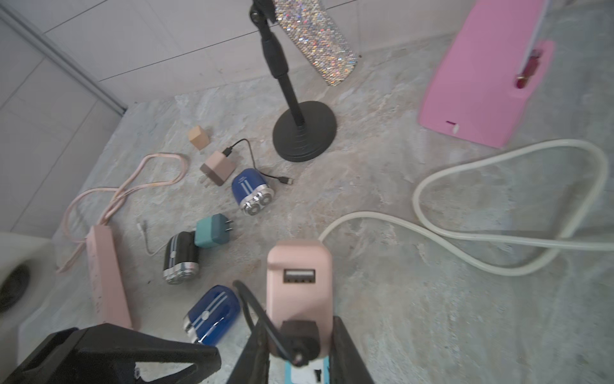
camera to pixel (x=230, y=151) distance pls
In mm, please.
About 388 mm from the camera.
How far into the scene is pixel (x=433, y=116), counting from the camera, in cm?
Somewhere near 29.3 cm.
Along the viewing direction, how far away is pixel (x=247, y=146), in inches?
Depth: 16.6 in.
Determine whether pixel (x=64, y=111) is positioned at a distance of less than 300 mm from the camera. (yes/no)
No
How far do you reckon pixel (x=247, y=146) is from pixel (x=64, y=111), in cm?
It's about 57.4 cm.
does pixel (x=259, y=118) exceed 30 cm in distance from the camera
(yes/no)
Yes
